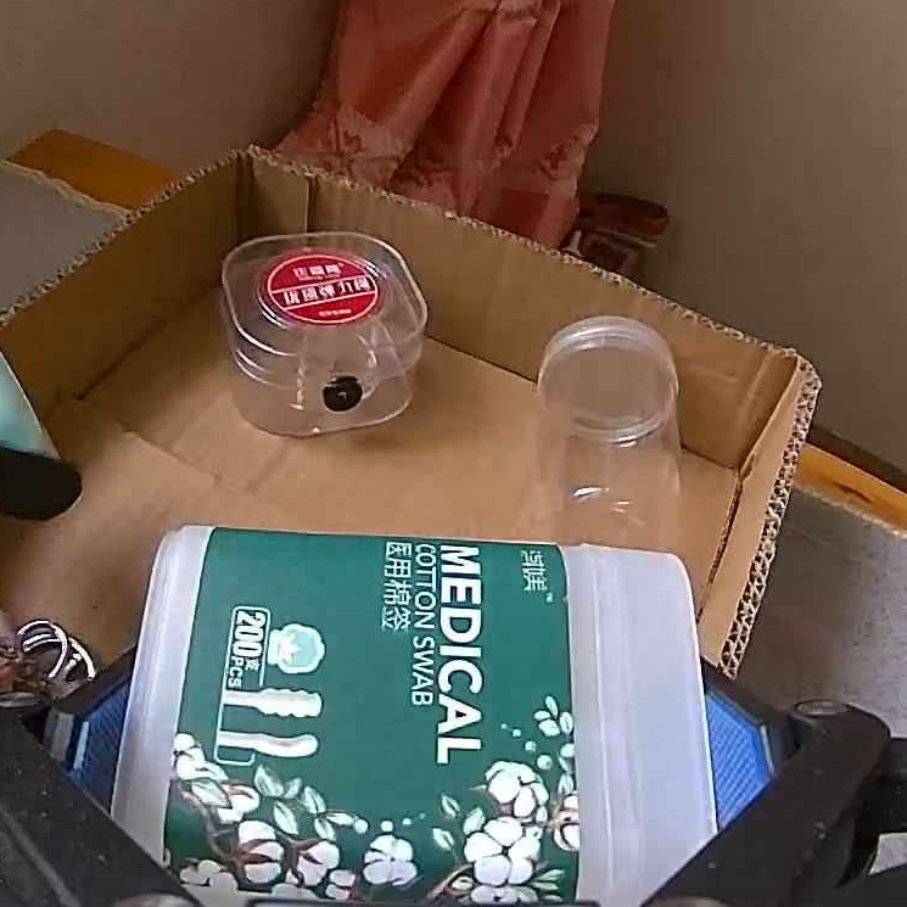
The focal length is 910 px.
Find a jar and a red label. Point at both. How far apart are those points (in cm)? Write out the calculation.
Jar: at (606, 404), depth ≈ 32.5 cm
Red label: at (322, 287), depth ≈ 32.9 cm
Offset across the image ≈ 11.2 cm
Depth offset = 32.9 - 32.5 = 0.4 cm
Total distance = sqrt(offset across the image^2 + depth offset^2) = sqrt(11.2^2 + 0.4^2) = 11.2 cm
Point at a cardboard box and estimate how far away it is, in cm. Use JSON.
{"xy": [771, 490], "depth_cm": 27.0}
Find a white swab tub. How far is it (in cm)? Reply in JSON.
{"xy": [393, 709], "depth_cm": 10.7}
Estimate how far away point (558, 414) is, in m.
0.336
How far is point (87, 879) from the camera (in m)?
0.060
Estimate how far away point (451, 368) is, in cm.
36.9
